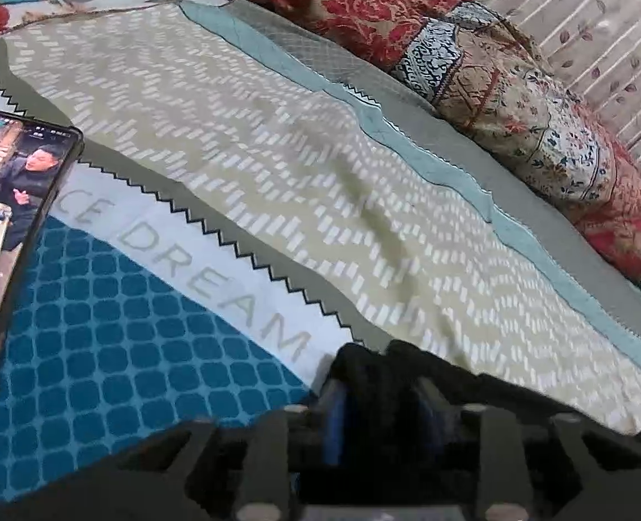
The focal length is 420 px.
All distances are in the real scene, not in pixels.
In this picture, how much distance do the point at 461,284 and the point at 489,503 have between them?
230 mm

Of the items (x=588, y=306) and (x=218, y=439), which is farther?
(x=588, y=306)

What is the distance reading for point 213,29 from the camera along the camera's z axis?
1.346 feet

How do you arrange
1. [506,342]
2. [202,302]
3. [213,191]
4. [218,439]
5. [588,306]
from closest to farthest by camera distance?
[218,439] < [202,302] < [213,191] < [506,342] < [588,306]

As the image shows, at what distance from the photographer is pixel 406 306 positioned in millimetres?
227

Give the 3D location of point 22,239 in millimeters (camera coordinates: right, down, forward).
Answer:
(-121, -11, 138)

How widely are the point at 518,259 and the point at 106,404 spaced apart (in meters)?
0.395

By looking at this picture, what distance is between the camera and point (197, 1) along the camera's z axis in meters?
0.451

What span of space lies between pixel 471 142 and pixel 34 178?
1.968 feet

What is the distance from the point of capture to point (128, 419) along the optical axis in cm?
11.1

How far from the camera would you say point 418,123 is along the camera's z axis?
52.9cm

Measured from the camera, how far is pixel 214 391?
0.131 metres

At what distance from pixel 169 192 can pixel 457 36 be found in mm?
668

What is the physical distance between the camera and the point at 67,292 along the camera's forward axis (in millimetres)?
135

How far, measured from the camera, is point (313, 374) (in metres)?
0.162

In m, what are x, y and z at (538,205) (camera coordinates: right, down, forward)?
(0.343, -0.093, 0.600)

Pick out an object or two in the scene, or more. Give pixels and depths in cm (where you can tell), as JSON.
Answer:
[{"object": "black pants", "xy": [372, 367]}, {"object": "teal bedspread", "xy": [108, 345], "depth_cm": 12.7}]

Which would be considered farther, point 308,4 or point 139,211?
point 308,4
